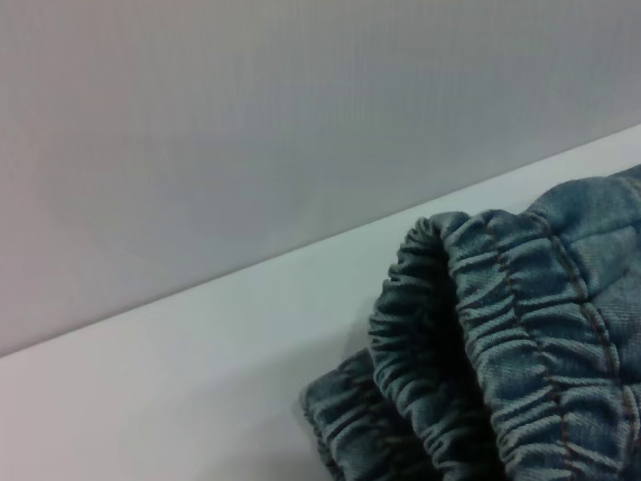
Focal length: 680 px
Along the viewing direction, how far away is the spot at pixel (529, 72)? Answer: Approx. 31.4cm.
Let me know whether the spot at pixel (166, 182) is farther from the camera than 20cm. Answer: Yes.
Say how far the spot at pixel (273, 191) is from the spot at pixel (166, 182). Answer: Approx. 4.8cm.
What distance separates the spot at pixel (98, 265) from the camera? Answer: Approx. 28.7cm.
